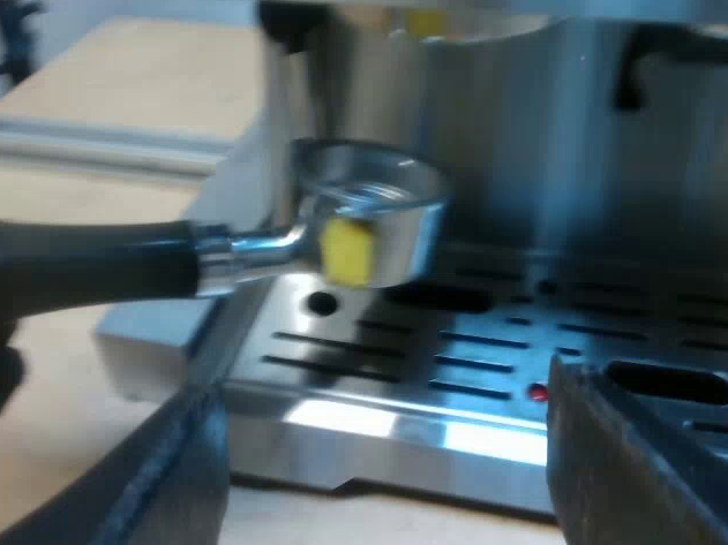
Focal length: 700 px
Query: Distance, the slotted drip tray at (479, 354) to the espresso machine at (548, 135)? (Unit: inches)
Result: 4.3 in
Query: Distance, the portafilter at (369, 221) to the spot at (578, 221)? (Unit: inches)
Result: 6.2 in
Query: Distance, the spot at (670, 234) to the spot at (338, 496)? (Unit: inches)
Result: 8.2 in
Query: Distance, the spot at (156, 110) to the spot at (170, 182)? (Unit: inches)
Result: 4.8 in
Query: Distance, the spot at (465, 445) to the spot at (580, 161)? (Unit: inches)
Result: 5.8 in
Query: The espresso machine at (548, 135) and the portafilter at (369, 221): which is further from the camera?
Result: The espresso machine
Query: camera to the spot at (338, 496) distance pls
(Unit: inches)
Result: 13.2 in
